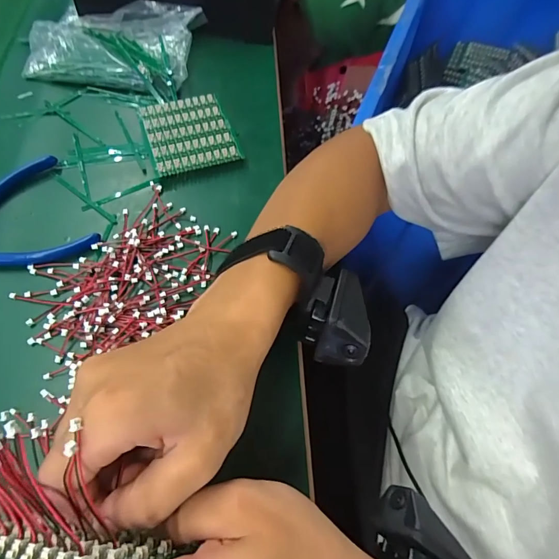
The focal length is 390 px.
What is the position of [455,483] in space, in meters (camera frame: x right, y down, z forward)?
(0.143, 0.168, 0.338)

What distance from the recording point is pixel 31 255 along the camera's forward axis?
28.6cm

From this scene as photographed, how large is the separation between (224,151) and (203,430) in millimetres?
261

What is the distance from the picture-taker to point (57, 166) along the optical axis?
0.341m

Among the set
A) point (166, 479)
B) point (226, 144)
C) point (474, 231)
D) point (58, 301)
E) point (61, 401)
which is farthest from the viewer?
point (226, 144)

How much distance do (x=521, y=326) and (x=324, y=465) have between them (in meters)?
0.280

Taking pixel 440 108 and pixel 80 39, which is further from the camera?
pixel 80 39

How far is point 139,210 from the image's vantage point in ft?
1.072

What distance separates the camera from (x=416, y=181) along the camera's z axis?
0.968 ft

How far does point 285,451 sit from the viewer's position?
24.7 centimetres

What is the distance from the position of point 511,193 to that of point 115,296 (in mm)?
281

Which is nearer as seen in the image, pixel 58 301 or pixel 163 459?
pixel 163 459

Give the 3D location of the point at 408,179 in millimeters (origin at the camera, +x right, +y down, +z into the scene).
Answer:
(94, -75, 300)

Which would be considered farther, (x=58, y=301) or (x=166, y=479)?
(x=58, y=301)

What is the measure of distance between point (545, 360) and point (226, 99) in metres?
0.358

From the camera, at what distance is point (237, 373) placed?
0.184 m

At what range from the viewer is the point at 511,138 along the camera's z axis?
247mm

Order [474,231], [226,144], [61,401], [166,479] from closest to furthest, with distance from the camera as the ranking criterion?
[166,479] → [61,401] → [474,231] → [226,144]

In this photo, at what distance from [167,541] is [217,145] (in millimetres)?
305

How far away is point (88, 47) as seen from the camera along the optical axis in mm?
390

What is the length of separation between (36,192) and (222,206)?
6.58 inches

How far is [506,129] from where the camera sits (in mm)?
250

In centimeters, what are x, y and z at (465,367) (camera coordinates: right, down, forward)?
(14.8, 7.1, 32.9)
